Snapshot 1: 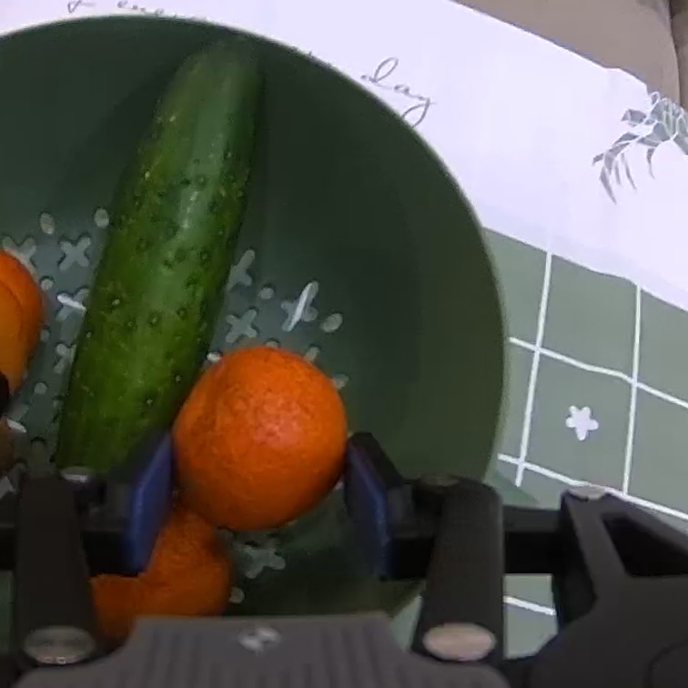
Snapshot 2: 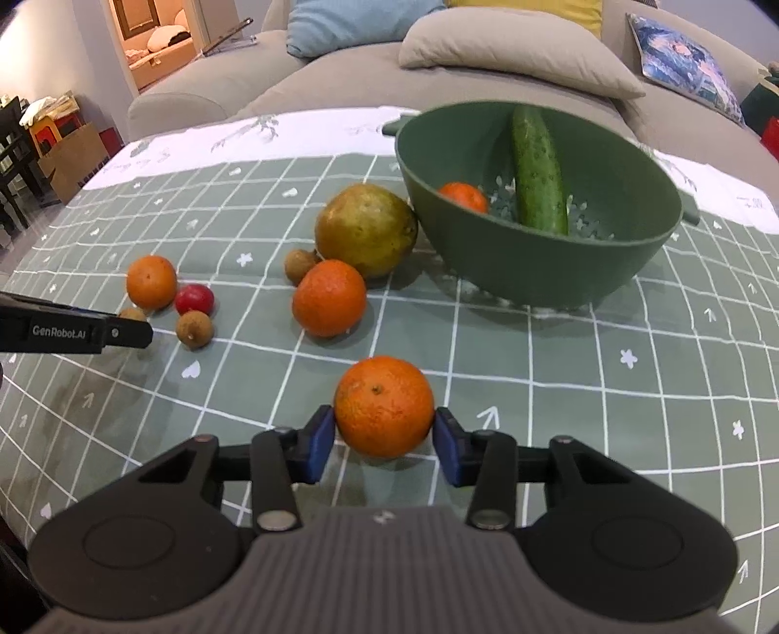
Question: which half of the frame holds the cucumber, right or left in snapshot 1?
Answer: Left.

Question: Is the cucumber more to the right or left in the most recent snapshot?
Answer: Right.

